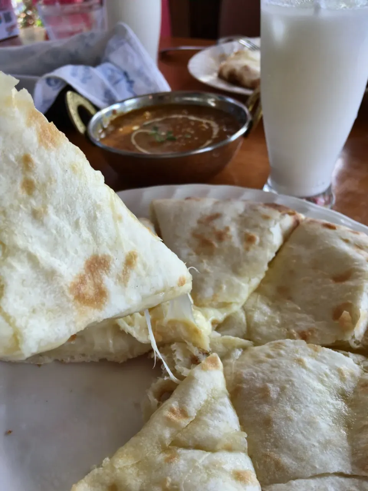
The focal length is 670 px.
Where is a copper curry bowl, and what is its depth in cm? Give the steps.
Position in the image: (166, 136)
Edges: (76, 127), (245, 133)
Size in the image = sqrt((245 - 76)^2 + (133 - 127)^2) = 169 px
Real size ≈ 15.7 cm
Distance from the camera = focal length * real size / size in the image = 670 * 15.7 / 169 = 62.2 cm
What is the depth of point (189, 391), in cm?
44.6
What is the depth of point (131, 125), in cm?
64.6
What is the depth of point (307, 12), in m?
0.521
